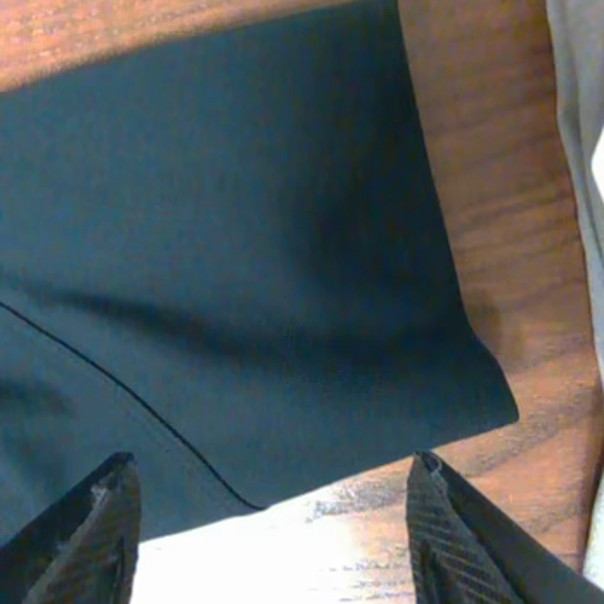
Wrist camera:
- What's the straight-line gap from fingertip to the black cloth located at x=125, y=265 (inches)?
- about 3.8 in
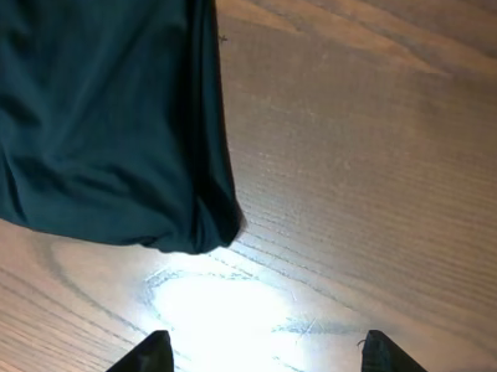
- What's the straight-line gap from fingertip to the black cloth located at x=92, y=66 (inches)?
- about 11.7 in
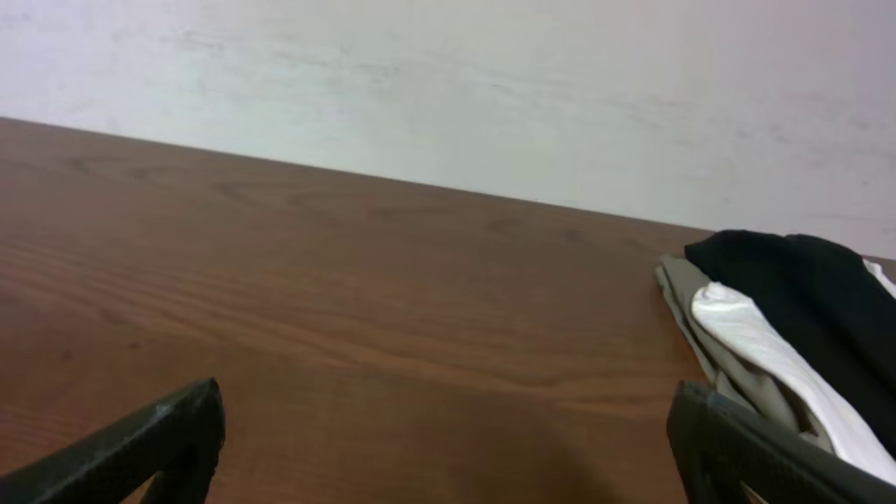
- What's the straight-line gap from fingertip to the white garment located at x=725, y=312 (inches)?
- about 14.5 in
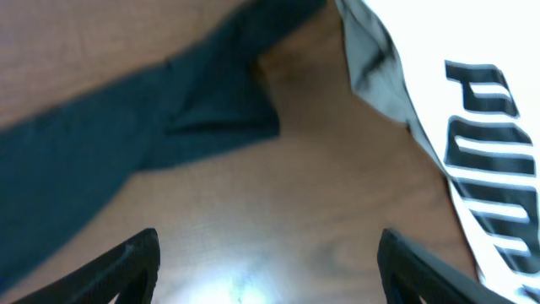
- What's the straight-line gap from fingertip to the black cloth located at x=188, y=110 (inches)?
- about 9.1 in
